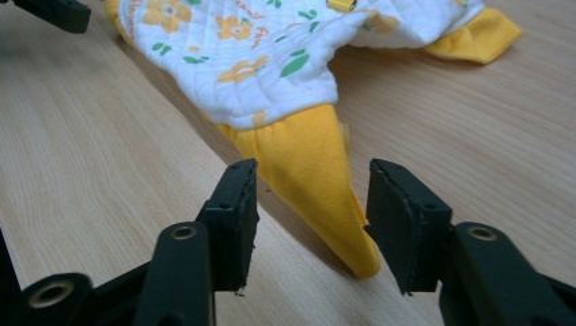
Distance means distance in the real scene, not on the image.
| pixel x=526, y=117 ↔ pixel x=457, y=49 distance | 6 cm |
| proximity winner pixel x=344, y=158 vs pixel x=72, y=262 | pixel x=344, y=158 |
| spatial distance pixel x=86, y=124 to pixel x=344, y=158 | 18 cm |
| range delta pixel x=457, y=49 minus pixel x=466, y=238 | 13 cm |
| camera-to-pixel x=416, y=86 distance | 19 cm |
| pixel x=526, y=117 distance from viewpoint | 17 cm |
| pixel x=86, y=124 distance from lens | 19 cm |
